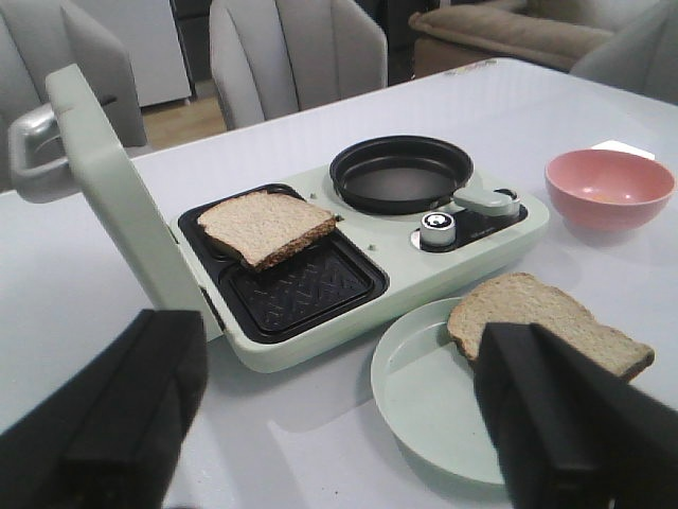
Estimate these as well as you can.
Say the depth of the surface at (242, 322).
A) 435 millimeters
B) 152 millimeters
C) 257 millimeters
A)
Which object lies further away from the lens, the surface at (482, 408) or the surface at (246, 115)?
A) the surface at (482, 408)
B) the surface at (246, 115)
B)
Say how far the surface at (556, 39) is from the surface at (482, 408).
A) 969 millimeters
B) 1643 millimeters
B)
From this vantage point, how far off is the surface at (556, 39)?
A) 1516 millimeters
B) 2744 millimeters
A)
Please determine how far apart the surface at (37, 473) and the surface at (23, 91) are.
A) 1028 millimeters
B) 615 millimeters
C) 2871 millimeters
D) 1718 millimeters
D)
